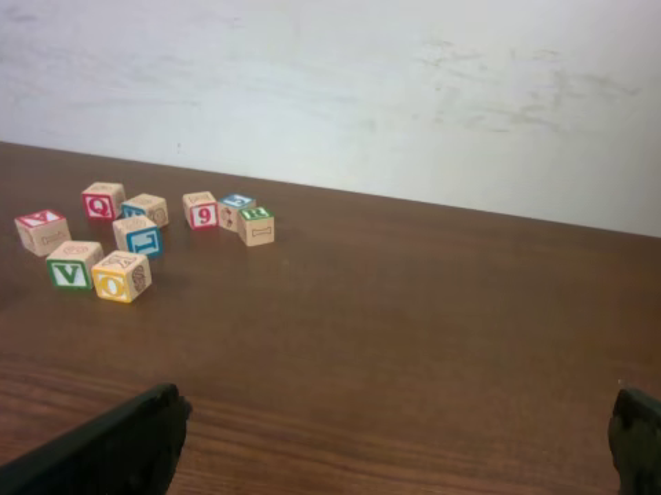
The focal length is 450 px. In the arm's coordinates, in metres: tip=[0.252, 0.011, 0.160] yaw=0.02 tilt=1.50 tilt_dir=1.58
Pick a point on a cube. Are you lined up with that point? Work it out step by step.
Cube: pixel (76, 255)
Going straight down, the gripper lands: below the picture
Gap right in the picture ≈ -0.255 m
Gap up in the picture ≈ 0.255 m
Picture right, in the arm's axes = (cos(yaw), sin(yaw)) = (cos(0.02), sin(0.02)) = (1.000, 0.020)
Picture up, in the arm's axes = (-sin(yaw), cos(yaw)) = (-0.020, 1.000)
Move = gap right × picture right + gap up × picture up = -0.255 × (1.000, 0.020) + 0.255 × (-0.020, 1.000) = (-0.260, 0.250) m
New position = tip + move = (0.252, 0.011) + (-0.260, 0.250) = (-0.008, 0.261) m
Length of the move = √((-0.260)² + 0.250²) = 0.361 m
Lined up (within 0.02 m)? 0.361 ≥ 0.02, so no
